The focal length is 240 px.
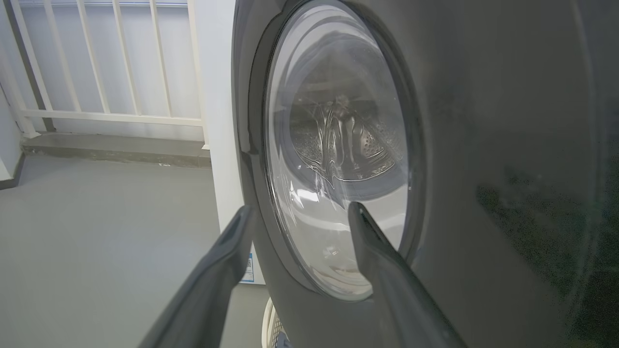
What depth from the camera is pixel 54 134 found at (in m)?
1.27

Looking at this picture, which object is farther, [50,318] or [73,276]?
[73,276]

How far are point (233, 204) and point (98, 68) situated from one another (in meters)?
1.09

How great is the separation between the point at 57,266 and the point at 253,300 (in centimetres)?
57.3

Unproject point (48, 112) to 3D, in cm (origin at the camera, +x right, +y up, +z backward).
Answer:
(-128.6, 27.6, -114.7)

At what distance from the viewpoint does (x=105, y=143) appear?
3.983 feet

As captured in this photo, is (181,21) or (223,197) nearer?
(223,197)

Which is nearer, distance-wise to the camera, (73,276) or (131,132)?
(73,276)

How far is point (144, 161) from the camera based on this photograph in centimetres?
119.3

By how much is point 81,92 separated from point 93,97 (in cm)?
6.2

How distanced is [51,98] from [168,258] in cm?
113.0

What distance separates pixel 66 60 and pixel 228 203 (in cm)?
121.5

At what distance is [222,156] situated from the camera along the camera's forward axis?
454 millimetres

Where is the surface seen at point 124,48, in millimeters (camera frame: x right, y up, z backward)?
(-777, 510, -1004)

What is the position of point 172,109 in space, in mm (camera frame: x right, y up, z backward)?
(-635, 277, -1137)

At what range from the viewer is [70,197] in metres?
0.94

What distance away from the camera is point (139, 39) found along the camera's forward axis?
39.65 inches

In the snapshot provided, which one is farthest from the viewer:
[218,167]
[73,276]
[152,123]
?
[152,123]

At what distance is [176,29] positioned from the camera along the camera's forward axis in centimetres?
98.4

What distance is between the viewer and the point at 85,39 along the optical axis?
0.97 m

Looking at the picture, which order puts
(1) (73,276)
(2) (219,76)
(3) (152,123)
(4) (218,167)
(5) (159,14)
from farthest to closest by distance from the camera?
1. (3) (152,123)
2. (5) (159,14)
3. (1) (73,276)
4. (4) (218,167)
5. (2) (219,76)

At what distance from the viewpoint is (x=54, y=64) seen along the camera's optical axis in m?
1.06

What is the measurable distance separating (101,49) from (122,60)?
0.10 m
